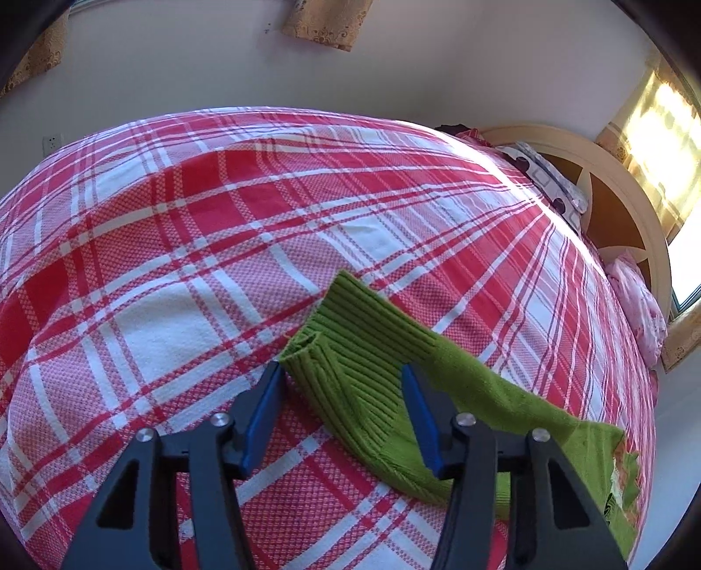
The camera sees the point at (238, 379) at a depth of 11.3 cm.
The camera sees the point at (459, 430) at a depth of 6.8 cm.
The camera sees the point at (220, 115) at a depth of 23.9 cm.
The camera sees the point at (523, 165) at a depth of 95.4 cm.
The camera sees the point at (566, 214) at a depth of 90.8 cm.
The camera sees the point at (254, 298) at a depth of 13.7 cm.
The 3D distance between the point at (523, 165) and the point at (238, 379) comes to 141.9 cm.
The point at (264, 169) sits 19.7 cm from the camera.
